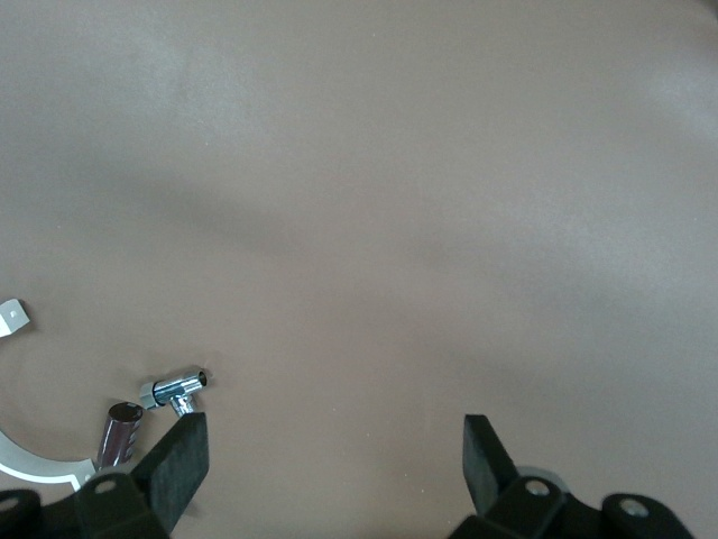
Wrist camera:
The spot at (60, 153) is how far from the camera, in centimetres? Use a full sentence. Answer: The depth of the spot at (60, 153) is 36.8cm.
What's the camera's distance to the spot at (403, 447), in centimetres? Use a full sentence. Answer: Looking through the camera, the spot at (403, 447) is about 42.8cm away.
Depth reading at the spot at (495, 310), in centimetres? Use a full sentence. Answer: Relative to the camera, the spot at (495, 310) sits at a depth of 39.4cm.
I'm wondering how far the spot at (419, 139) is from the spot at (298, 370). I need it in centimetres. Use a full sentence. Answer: The distance separating the spot at (298, 370) and the spot at (419, 139) is roughly 23.4cm.
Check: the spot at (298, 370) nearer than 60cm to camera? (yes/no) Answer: yes
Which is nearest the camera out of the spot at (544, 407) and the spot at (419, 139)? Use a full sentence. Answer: Of the spot at (544, 407) and the spot at (419, 139), the camera is closer to the spot at (419, 139).
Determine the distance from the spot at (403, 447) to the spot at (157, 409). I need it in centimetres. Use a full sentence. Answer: The spot at (403, 447) and the spot at (157, 409) are 24.3cm apart.
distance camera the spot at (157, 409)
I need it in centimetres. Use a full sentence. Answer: From the lens, the spot at (157, 409) is about 42.1cm away.
